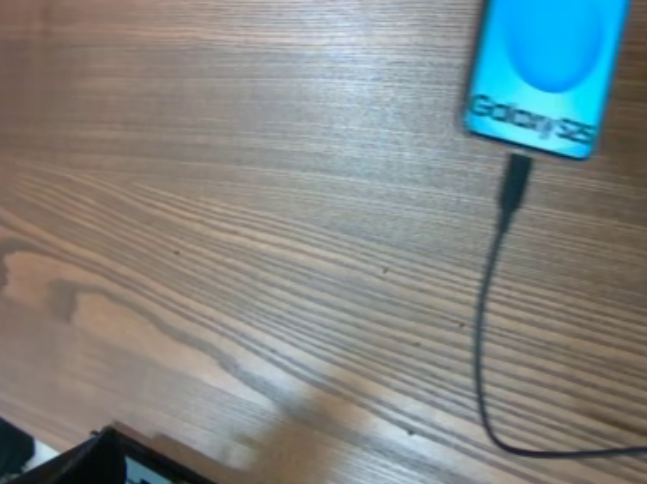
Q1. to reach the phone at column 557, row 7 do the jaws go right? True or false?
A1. True.

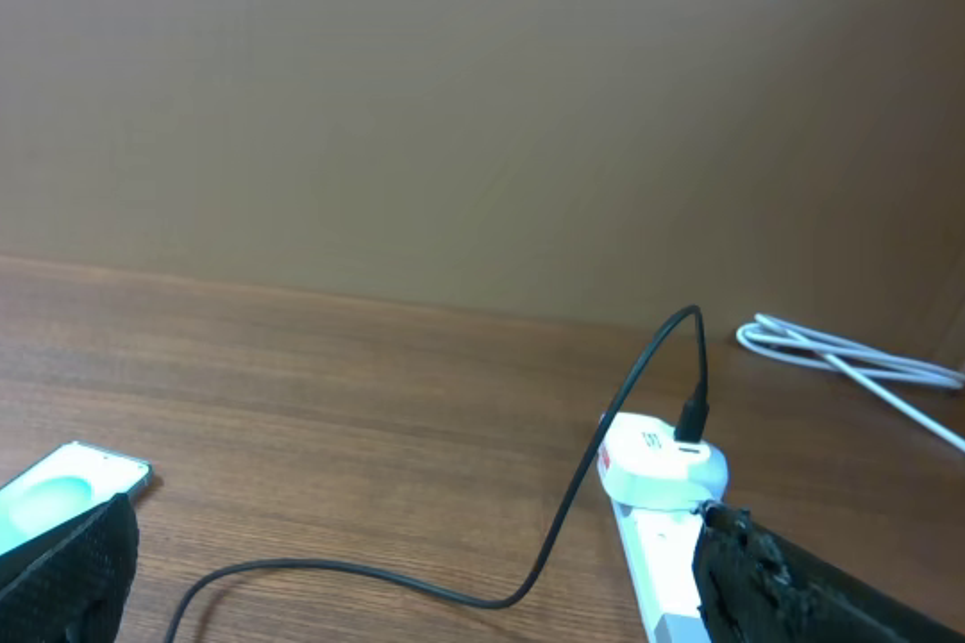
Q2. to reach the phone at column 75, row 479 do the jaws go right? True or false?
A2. False.

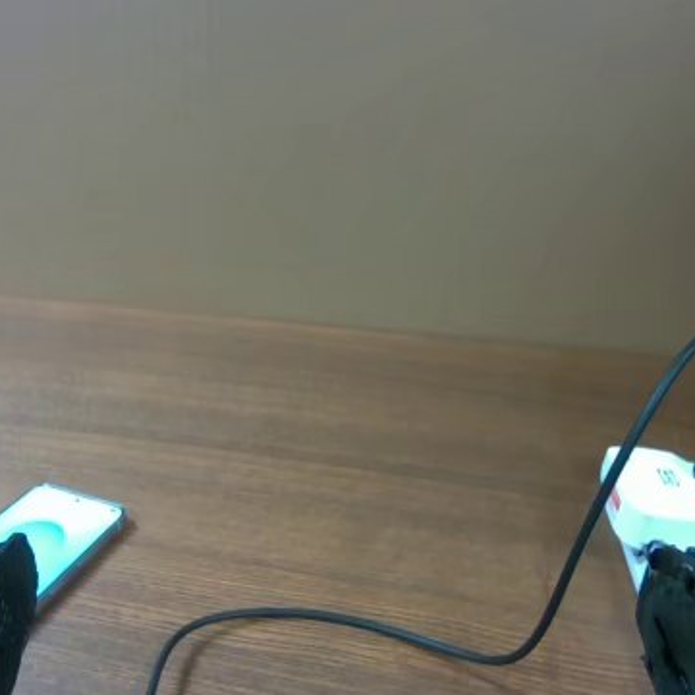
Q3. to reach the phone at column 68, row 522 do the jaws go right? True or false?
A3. False.

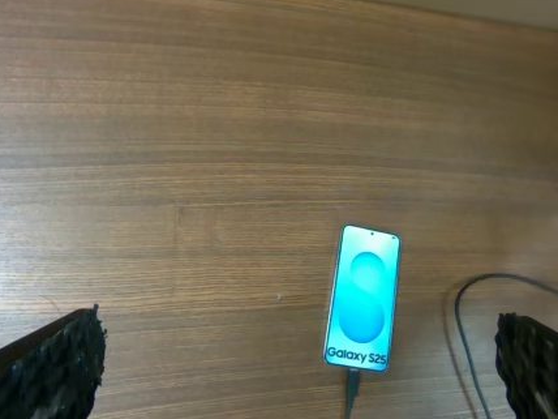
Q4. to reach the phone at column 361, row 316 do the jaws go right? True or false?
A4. True.

